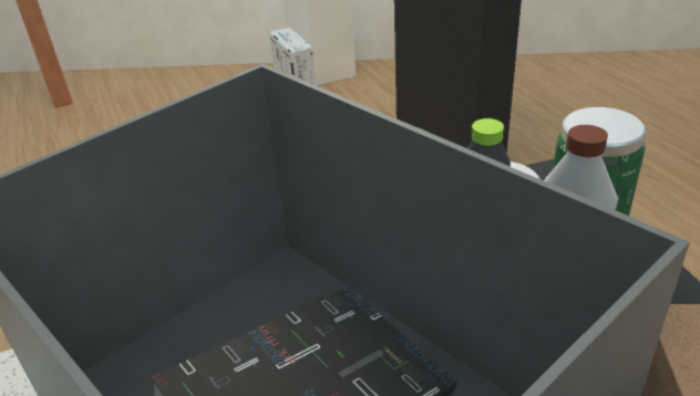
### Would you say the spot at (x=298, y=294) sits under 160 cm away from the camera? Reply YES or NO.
YES

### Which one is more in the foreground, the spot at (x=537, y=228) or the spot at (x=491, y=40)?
the spot at (x=537, y=228)

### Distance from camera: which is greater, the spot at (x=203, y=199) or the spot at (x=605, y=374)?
the spot at (x=203, y=199)

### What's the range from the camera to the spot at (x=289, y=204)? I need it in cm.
70.3 cm

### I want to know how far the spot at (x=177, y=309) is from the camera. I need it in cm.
66.7 cm

